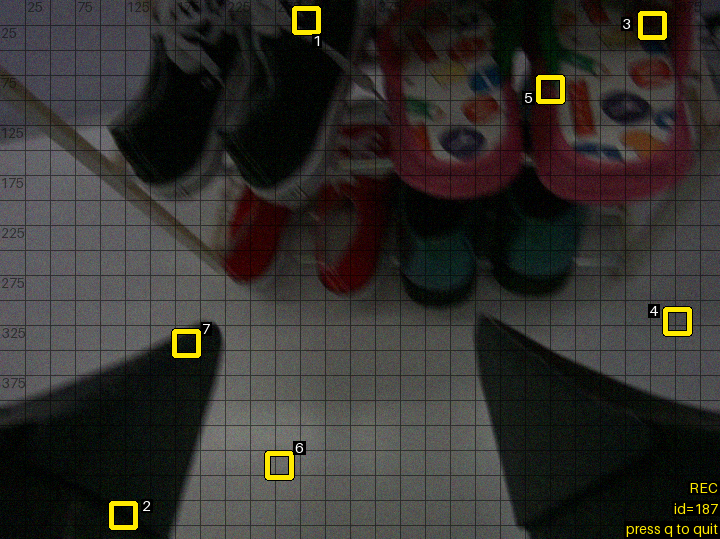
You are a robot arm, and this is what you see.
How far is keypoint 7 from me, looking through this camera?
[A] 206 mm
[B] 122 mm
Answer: [B] 122 mm
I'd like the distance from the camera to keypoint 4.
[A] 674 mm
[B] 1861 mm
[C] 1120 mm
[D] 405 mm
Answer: [D] 405 mm
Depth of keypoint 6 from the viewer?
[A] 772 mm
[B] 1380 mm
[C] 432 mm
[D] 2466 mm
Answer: [C] 432 mm
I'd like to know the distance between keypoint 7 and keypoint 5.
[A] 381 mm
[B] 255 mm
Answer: [B] 255 mm
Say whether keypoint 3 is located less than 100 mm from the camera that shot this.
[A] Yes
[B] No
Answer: [B] No
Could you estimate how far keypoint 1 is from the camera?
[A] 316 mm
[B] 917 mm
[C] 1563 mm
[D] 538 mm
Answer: [A] 316 mm
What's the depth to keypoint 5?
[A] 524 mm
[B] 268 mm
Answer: [B] 268 mm
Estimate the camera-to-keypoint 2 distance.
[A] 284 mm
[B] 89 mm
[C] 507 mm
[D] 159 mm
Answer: [B] 89 mm
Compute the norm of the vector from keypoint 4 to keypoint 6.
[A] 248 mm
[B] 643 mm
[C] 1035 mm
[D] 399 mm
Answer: [D] 399 mm
